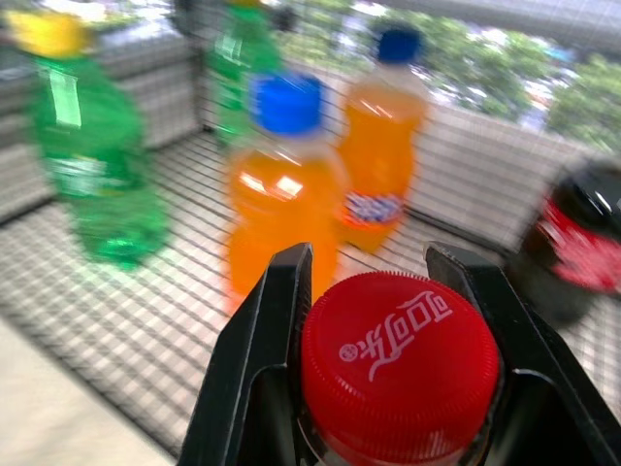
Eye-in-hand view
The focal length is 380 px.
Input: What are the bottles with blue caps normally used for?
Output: Holding drinks
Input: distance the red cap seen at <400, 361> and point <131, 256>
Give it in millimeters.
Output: It's about 301 mm.
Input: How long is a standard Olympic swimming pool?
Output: An Olympic swimming pool is 50 metres long.
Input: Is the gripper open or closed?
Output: Closed around an object
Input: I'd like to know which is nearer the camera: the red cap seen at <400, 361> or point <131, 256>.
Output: Closer: the red cap seen at <400, 361>
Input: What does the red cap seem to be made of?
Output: Plastic
